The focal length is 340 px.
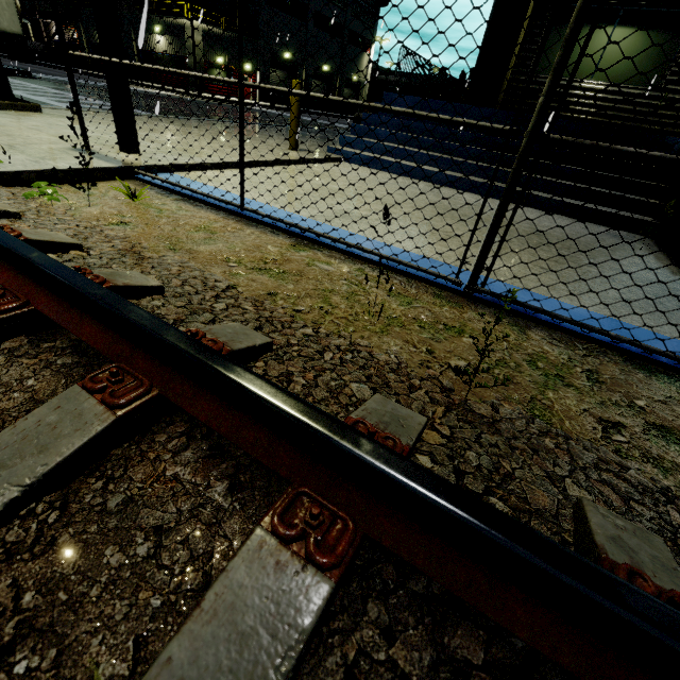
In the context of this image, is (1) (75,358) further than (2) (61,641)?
Yes

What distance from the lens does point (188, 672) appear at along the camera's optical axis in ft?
2.05

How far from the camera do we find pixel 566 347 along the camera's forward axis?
2.21 m

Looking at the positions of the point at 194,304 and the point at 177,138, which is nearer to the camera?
the point at 194,304

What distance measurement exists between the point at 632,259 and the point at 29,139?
302 inches

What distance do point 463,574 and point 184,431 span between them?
0.90 meters

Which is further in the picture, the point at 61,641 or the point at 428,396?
the point at 428,396

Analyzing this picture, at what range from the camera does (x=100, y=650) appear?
2.23 feet

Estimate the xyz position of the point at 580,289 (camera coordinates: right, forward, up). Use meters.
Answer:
(2.16, 3.04, 0.45)

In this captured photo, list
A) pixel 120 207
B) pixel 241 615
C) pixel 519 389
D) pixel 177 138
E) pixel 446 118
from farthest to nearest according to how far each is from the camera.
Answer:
pixel 177 138 > pixel 120 207 > pixel 446 118 > pixel 519 389 > pixel 241 615

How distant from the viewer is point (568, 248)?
424 centimetres

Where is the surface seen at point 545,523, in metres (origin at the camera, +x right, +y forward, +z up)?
(0.65, 1.07, -0.58)

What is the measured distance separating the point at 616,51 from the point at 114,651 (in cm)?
1330

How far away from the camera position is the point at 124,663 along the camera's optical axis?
0.67 metres

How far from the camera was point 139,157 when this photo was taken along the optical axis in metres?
4.33

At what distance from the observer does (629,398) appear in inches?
72.7

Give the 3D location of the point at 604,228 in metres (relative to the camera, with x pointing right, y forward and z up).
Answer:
(4.42, 5.69, 1.86)

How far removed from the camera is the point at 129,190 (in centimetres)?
330

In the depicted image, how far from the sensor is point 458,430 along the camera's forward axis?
139 centimetres

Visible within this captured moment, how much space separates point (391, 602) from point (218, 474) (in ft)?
1.88

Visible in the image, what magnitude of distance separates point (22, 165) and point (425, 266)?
3942 mm

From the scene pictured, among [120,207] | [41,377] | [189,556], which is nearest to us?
[189,556]

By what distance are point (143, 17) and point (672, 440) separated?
3683 mm
